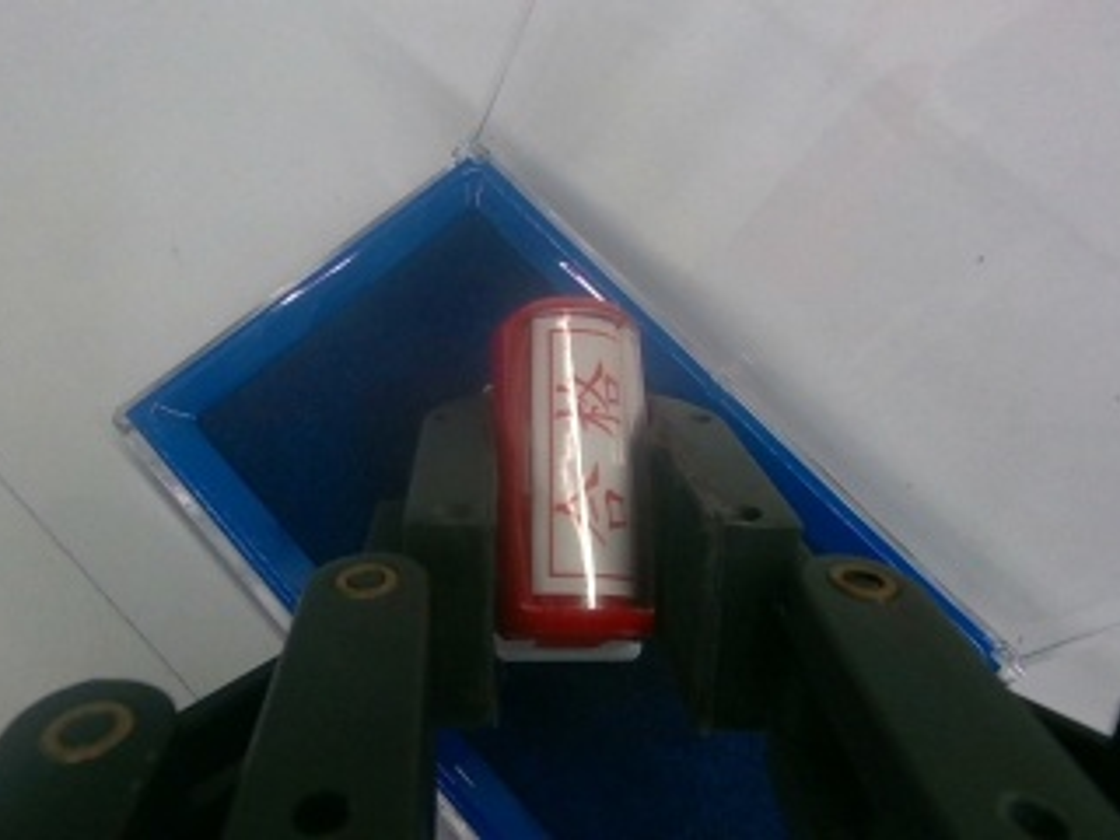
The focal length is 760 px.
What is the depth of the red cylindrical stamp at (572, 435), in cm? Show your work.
True size ~ 4.4 cm
Edges: (570, 298), (576, 645)
Size in pixels = sqrt((576 - 570)**2 + (645 - 298)**2) = 347 px
Distance from the camera = focal length * true size / size in pixels = 760 * 4.4 / 347 = 9.6 cm
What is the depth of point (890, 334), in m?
0.163
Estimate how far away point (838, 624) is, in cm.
6.4
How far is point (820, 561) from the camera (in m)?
0.073
